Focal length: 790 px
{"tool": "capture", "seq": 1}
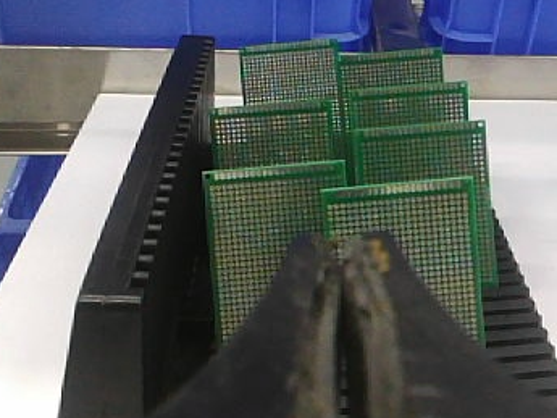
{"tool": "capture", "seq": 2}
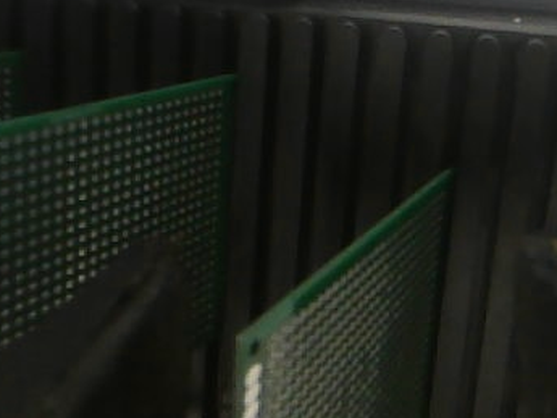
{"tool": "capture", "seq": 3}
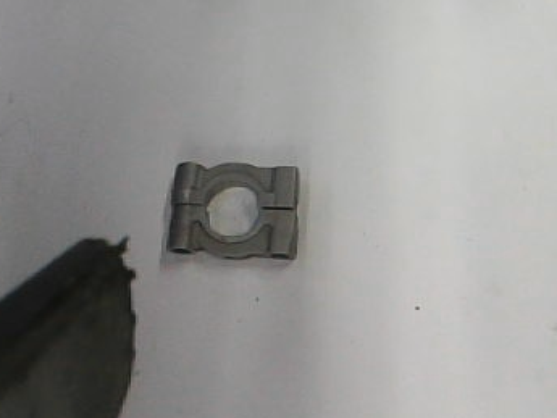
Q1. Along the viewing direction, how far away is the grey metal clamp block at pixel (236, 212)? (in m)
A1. 0.34

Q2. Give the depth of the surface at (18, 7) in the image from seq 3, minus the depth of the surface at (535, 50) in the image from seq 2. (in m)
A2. 0.24

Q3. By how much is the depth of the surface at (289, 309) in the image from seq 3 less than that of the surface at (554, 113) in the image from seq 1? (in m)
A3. 0.26

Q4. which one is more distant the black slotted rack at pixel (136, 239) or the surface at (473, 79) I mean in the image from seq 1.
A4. surface at (473, 79)

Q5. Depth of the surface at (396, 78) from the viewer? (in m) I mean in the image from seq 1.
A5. 0.43

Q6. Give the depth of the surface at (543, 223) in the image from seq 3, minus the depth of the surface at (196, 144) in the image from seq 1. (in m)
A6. -0.06

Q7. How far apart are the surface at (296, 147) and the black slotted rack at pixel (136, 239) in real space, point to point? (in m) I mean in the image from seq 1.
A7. 0.12

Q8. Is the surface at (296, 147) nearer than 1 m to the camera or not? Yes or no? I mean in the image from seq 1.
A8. Yes

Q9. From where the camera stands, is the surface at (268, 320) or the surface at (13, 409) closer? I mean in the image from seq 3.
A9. surface at (13, 409)

